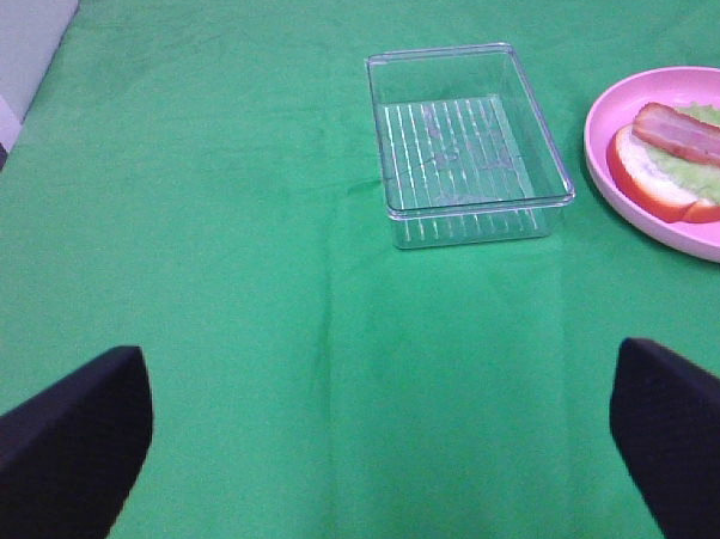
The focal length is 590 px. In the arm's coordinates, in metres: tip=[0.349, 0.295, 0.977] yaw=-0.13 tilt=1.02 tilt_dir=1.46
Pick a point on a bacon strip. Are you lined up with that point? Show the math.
Bacon strip: pixel (691, 140)
Spot straight below the gripper: below the image
Gap right in the image ≈ 0.243 m
Gap up in the image ≈ 0.293 m
Image right, in the arm's axes = (cos(yaw), sin(yaw)) = (cos(-0.13), sin(-0.13)) = (0.992, -0.130)
Image up, in the arm's axes = (-sin(yaw), cos(yaw)) = (0.130, 0.992)
Move = gap right × image right + gap up × image up = 0.243 × (0.992, -0.130) + 0.293 × (0.130, 0.992) = (0.279, 0.259) m
New position = tip + move = (0.349, 0.295) + (0.279, 0.259) = (0.628, 0.554) m
Length of the move = √(0.279² + 0.259²) = 0.381 m
Lined up (within 0.02 m)? 0.381 ≥ 0.02, so no
